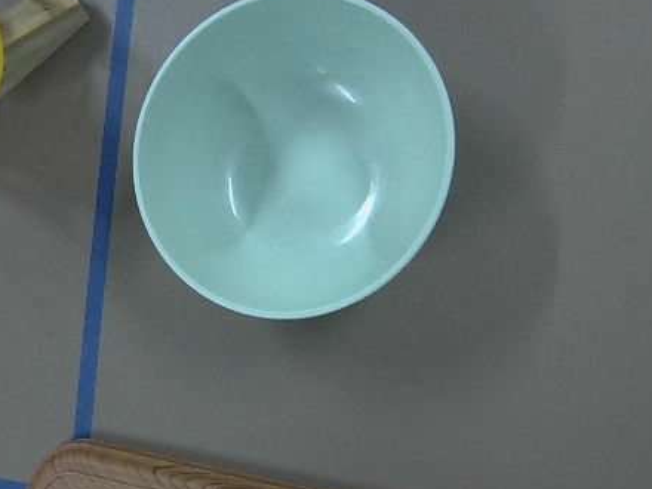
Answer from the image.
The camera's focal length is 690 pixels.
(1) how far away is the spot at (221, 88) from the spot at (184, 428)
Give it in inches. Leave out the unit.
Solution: 6.6
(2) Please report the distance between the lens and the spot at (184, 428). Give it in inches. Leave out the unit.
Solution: 13.3
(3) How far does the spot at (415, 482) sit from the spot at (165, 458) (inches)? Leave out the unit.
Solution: 4.8
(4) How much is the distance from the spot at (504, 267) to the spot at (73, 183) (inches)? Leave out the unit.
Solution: 8.9
